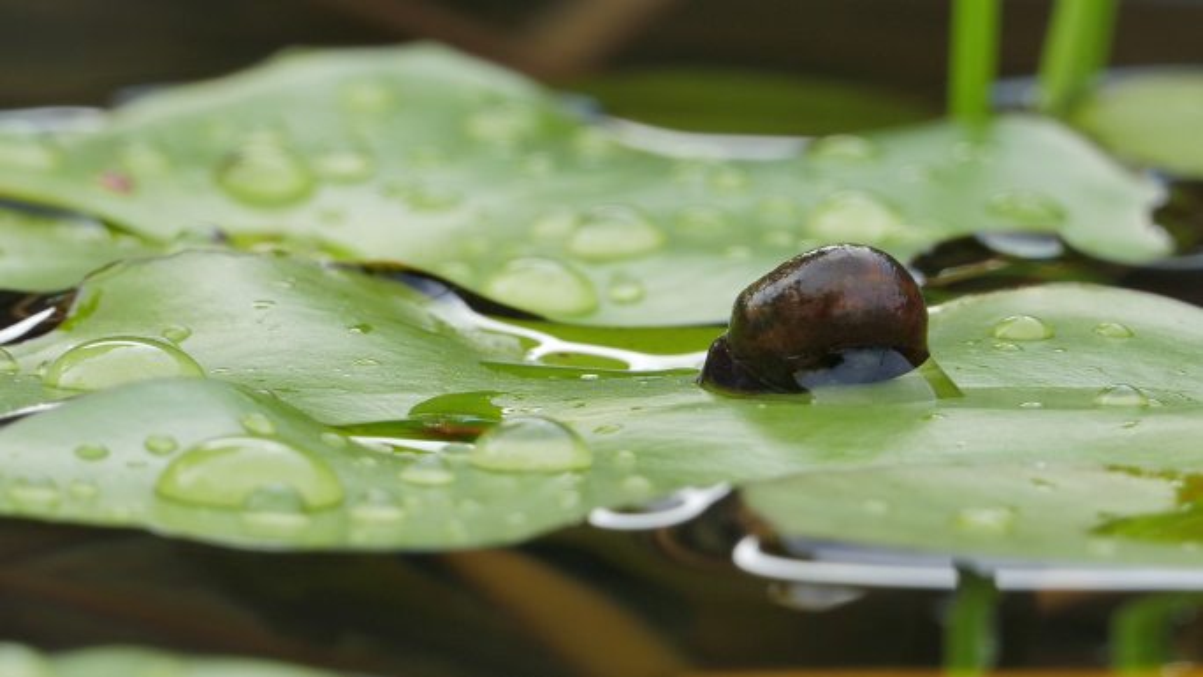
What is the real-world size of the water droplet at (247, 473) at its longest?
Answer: 11 mm.
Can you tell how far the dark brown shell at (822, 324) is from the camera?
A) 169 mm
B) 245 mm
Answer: A
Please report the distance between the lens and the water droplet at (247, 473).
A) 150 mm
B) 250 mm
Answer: A
